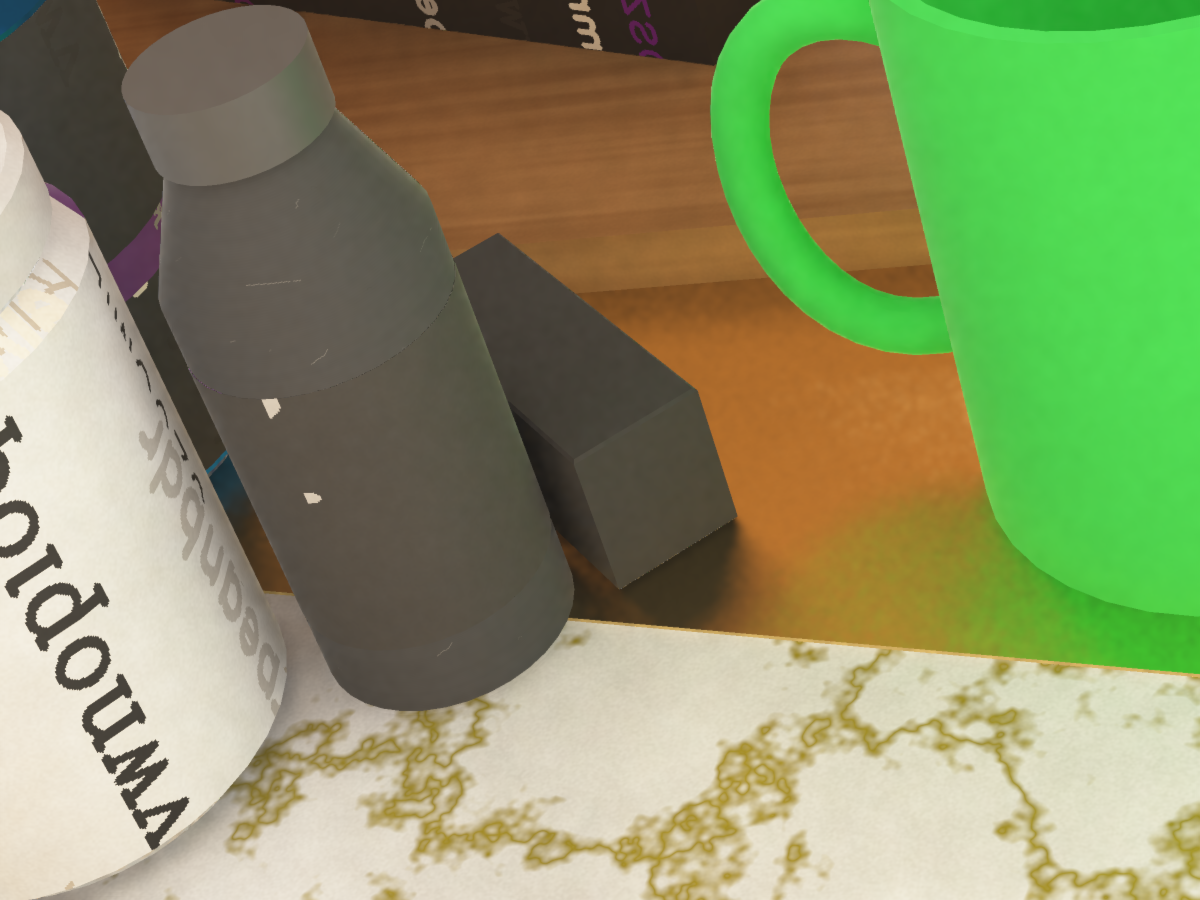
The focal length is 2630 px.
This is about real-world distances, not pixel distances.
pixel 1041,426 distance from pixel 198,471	140 mm
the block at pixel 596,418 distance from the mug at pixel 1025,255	94 mm
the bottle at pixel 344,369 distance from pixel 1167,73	134 mm
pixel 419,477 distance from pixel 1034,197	111 mm
